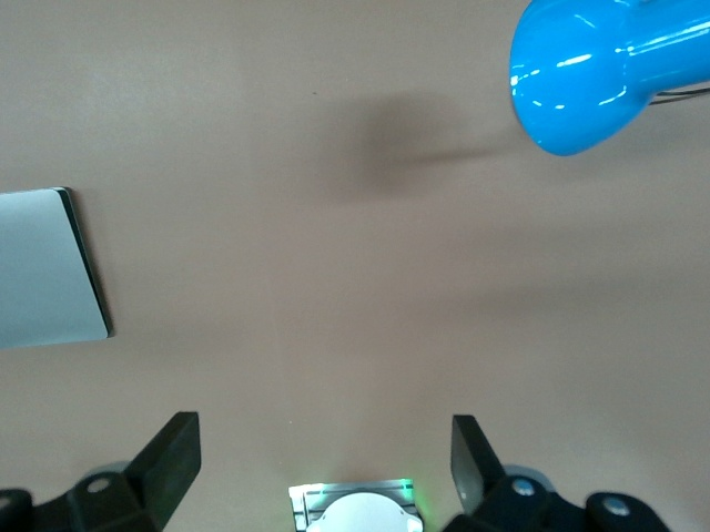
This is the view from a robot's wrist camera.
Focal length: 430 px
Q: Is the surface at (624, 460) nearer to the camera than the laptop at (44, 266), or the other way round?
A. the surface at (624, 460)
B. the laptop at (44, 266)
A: B.
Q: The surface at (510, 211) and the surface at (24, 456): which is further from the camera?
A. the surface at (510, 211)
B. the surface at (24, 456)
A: B.
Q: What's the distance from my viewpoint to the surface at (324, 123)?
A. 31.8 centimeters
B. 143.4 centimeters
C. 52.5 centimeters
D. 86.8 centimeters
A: C.
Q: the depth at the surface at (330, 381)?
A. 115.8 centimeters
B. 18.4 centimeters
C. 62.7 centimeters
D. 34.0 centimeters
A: C.
